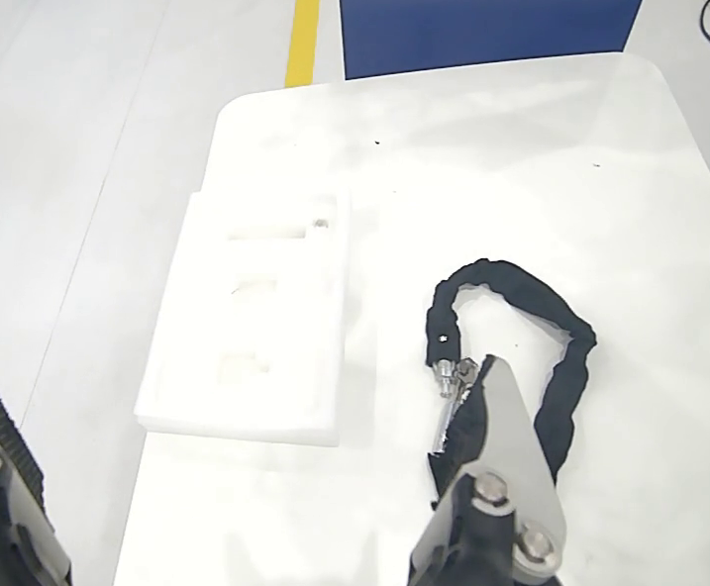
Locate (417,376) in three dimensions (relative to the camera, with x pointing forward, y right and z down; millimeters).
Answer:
(490, 61, 83)

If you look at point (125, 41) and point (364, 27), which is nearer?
point (364, 27)

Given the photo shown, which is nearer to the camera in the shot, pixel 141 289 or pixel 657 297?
pixel 657 297

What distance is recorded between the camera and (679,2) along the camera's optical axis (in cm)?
186.4

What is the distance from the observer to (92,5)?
7.441 feet

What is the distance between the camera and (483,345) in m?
0.51

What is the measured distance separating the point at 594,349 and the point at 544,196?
195 millimetres

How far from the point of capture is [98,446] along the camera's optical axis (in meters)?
1.04

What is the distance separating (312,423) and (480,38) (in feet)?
2.12

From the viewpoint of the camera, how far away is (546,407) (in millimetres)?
459

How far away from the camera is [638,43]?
175.9 centimetres

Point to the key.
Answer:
(446, 427)

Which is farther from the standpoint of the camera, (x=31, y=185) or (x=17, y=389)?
(x=31, y=185)

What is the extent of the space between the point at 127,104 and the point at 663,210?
6.006ft

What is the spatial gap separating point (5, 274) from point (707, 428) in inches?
67.12

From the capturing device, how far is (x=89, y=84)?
1891 millimetres

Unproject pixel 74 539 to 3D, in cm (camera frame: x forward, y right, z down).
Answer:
(92.2, -62.6, 56.5)

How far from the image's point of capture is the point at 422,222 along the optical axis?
0.60 meters
